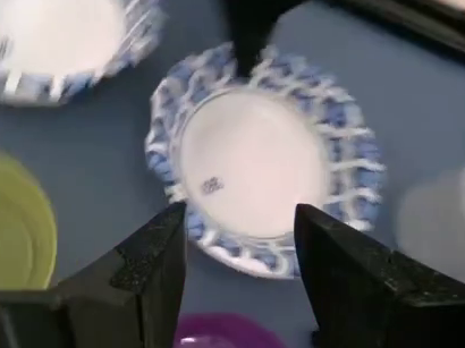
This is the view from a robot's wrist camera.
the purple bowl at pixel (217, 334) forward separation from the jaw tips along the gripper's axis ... 8.5 cm
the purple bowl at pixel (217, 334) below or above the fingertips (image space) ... below
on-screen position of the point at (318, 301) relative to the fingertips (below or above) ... below
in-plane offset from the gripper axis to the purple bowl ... left 0.3 cm and down 13.5 cm
